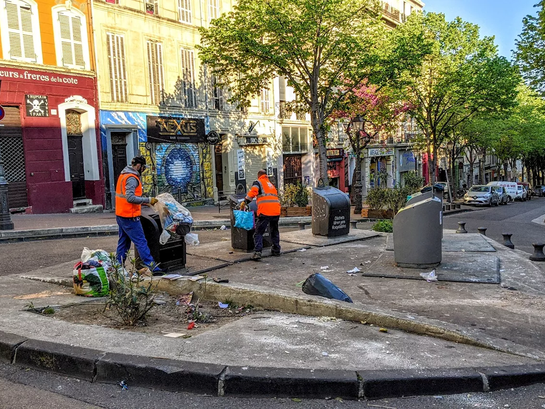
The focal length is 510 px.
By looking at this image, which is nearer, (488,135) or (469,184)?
(488,135)

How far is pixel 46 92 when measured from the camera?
1774cm

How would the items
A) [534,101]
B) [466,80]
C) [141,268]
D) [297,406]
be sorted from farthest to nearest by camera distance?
[534,101] > [466,80] > [141,268] > [297,406]

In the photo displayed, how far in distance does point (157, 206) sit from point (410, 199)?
4.05 metres

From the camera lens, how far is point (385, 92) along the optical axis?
81.7ft

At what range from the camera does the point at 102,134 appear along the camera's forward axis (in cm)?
1978

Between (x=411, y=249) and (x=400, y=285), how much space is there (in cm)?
94

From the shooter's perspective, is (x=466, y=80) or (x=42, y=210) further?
(x=466, y=80)

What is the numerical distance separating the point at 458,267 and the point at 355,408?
4785mm

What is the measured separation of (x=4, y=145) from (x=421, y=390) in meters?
16.7

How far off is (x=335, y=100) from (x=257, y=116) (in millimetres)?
8535

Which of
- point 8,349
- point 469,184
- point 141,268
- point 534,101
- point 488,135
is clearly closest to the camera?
point 8,349

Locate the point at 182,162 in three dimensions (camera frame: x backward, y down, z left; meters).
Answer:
(-23.38, -1.92, 4.10)

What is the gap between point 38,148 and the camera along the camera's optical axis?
17.6 meters

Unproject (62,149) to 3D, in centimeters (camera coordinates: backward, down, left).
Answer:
(-1835, -197, 750)

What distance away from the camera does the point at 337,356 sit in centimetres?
402

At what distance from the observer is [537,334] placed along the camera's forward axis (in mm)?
4807

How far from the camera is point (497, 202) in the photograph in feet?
112

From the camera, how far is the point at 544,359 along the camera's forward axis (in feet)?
13.3

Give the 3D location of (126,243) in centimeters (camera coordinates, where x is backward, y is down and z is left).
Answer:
(-701, 54, 199)

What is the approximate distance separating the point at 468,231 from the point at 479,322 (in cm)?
1209

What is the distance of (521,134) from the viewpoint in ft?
138

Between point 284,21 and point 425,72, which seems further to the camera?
point 425,72
